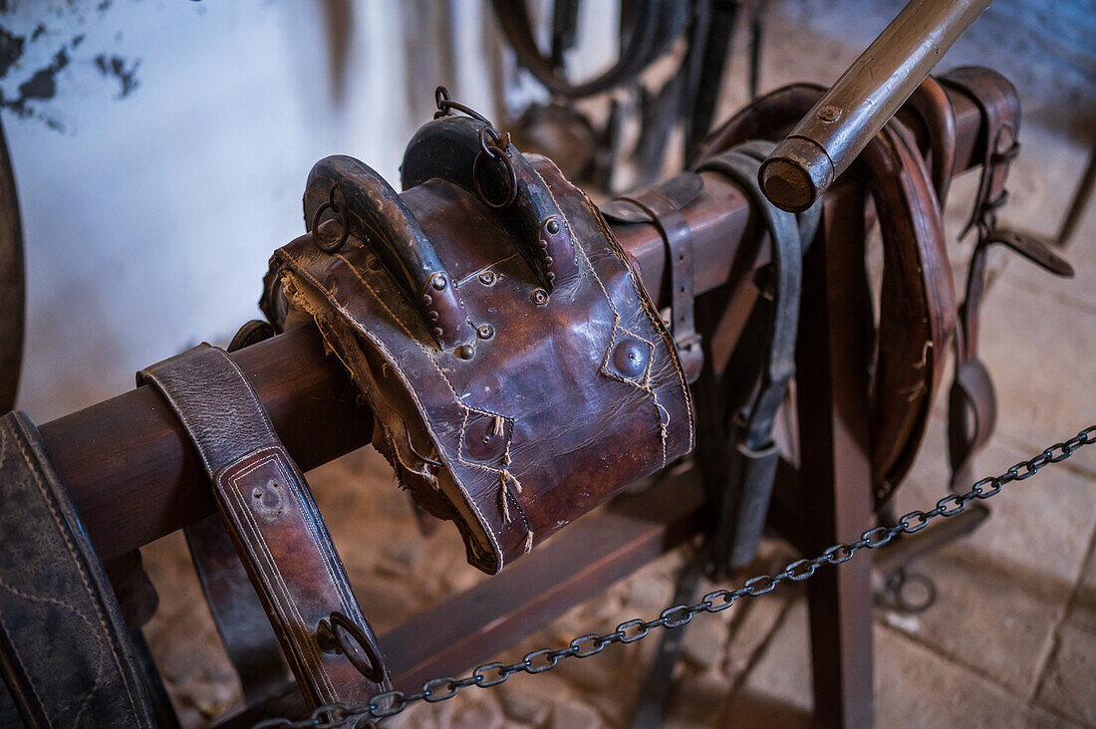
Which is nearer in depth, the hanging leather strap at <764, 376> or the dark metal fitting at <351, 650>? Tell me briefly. The dark metal fitting sits closer.
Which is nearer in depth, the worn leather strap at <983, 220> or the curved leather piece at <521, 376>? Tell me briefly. The curved leather piece sits closer.
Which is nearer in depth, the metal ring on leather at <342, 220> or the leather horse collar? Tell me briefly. The metal ring on leather sits closer.
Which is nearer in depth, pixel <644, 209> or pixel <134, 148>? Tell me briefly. Pixel <644, 209> sits closer.
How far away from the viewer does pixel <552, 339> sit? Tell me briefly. Roughly 80.7 cm from the viewpoint.
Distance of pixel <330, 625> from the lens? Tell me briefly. Its depth is about 75.6 cm.
